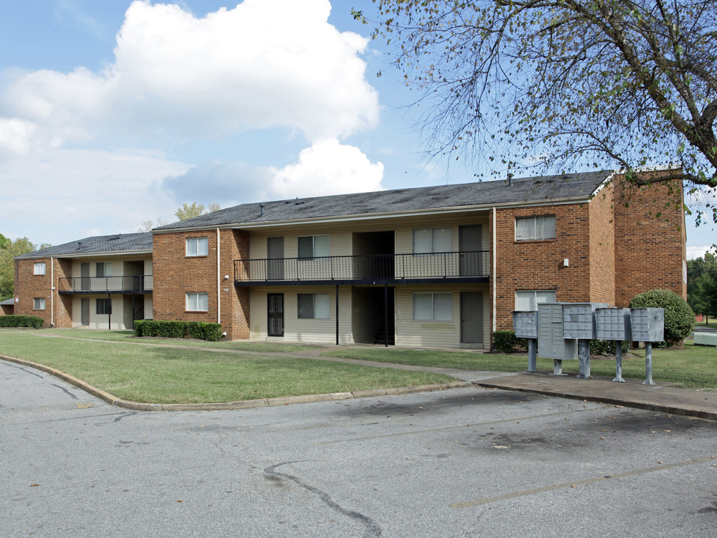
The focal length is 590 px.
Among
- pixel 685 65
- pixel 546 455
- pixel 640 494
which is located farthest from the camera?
pixel 685 65

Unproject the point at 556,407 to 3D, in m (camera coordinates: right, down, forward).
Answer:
(3.22, 2.26, 9.57)

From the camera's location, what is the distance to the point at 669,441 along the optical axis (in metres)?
7.18

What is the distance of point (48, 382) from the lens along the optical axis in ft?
40.3

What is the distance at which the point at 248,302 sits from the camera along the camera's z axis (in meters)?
27.5

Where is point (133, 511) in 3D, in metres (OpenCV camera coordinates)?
(-1.77, 1.90, 4.62)

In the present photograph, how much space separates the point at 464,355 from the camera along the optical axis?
733 inches

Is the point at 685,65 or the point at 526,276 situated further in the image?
the point at 526,276

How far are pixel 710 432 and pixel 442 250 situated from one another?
16.1m

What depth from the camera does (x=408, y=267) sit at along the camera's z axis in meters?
24.1

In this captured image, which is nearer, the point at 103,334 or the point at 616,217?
the point at 616,217

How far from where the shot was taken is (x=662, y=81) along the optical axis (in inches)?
443

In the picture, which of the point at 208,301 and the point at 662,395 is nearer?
the point at 662,395

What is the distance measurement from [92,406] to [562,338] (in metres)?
9.40

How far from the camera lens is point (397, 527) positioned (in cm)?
428

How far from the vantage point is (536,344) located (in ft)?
45.6

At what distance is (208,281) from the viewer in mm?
27022

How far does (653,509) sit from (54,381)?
11.7m

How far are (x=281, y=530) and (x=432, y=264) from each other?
1983 centimetres

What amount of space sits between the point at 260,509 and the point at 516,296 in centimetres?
1718

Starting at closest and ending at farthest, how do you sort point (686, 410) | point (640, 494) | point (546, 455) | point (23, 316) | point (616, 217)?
point (640, 494) → point (546, 455) → point (686, 410) → point (616, 217) → point (23, 316)

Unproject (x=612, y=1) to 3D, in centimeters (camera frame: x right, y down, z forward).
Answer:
(448, -473, 1037)

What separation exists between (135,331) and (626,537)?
26.8 metres
